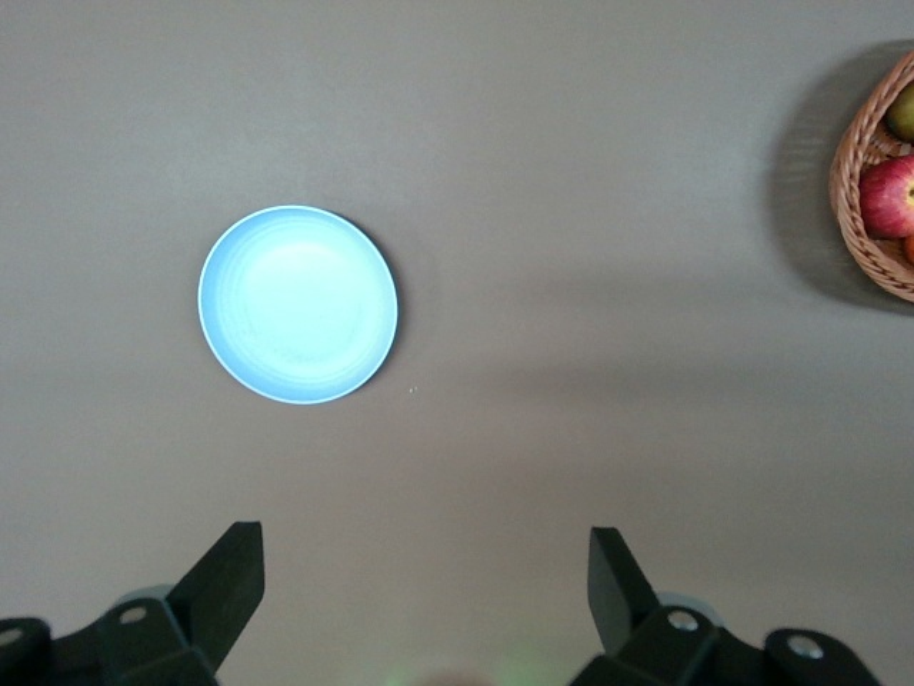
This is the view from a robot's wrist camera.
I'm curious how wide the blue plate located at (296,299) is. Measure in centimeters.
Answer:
19.7 centimeters
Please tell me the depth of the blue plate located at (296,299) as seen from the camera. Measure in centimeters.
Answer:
56.7 centimeters
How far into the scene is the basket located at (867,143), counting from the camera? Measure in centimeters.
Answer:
47.2 centimeters
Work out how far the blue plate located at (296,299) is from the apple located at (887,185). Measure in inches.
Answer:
21.9 inches
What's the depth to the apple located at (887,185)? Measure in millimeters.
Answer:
481 millimeters
